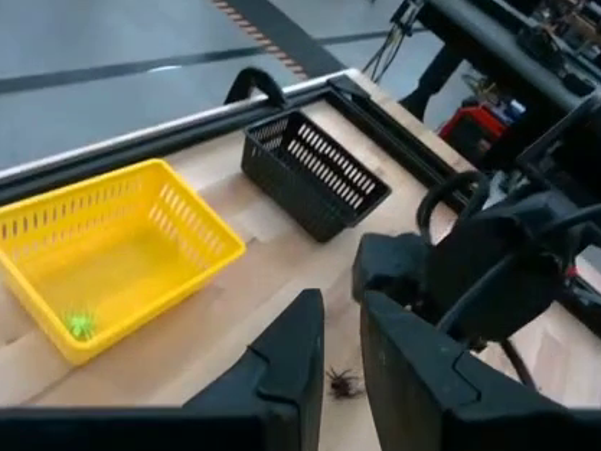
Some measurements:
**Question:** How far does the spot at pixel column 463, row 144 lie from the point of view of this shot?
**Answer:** Approximately 2.645 m

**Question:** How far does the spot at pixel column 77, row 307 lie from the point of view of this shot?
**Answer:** Approximately 0.336 m

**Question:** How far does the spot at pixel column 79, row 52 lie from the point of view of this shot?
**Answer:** Approximately 1.907 m

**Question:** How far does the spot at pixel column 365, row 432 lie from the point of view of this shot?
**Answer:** Approximately 0.378 m

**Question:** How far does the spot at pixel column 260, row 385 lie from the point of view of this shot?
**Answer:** Approximately 0.062 m

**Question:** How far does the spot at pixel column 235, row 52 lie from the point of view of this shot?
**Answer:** Approximately 2.482 m

